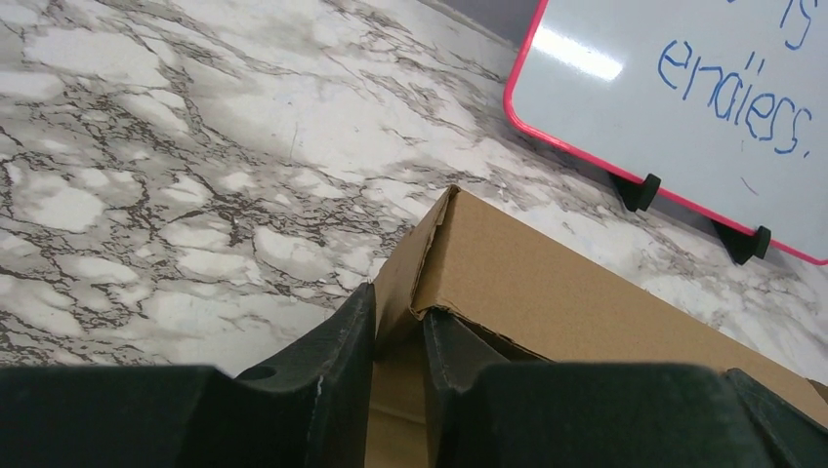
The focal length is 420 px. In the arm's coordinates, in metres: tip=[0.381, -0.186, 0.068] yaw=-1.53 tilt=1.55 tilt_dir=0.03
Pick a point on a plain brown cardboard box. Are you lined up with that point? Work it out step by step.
Plain brown cardboard box: pixel (476, 265)
Going straight down, the gripper lands at: (397, 292)
Offset right in the image ~ 0.012 m
Offset up in the image ~ -0.004 m
Image right, in the arm's axes = (cos(yaw), sin(yaw)) = (cos(-1.53), sin(-1.53)) = (0.041, -0.999)
Image up, in the arm's axes = (-sin(yaw), cos(yaw)) = (0.999, 0.041)
Move = offset right * image right + offset up * image up = 0.012 * (0.041, -0.999) + (-0.004) * (0.999, 0.041) = (-0.004, -0.012) m
Goal = tip + move = (0.381, -0.186) + (-0.004, -0.012) = (0.377, -0.198) m
Distance to move = sqrt((-0.004)**2 + (-0.012)**2) = 0.013 m
Lined up (within 0.02 m)? 0.013 < 0.02, so yes
